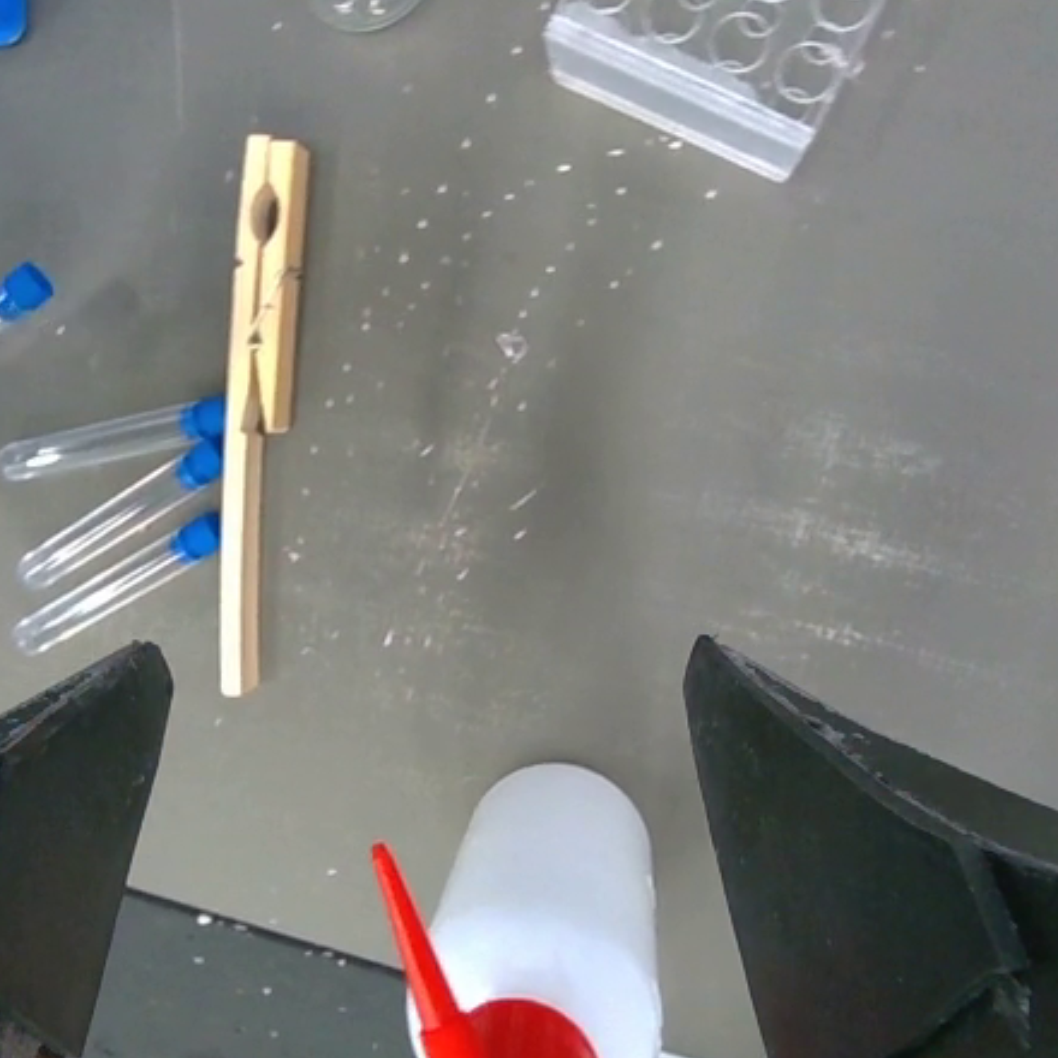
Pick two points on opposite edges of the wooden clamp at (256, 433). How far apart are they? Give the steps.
Physical size ~ 17.6 cm
Endpoints: (238, 696), (277, 140)
Apparent size = sqrt((277 - 238)**2 + (696 - 140)**2) = 557 px
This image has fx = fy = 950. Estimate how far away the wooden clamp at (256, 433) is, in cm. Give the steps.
Depth = focal length * physical size / apparent size = 950 * 17.6 / 557 = 30.0 cm
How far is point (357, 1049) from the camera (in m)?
0.330
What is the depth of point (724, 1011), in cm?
30.5
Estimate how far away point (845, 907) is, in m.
0.092
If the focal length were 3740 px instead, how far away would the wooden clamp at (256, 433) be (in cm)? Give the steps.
Depth = focal length * physical size / apparent size = 3740 * 17.6 / 557 = 118.2 cm
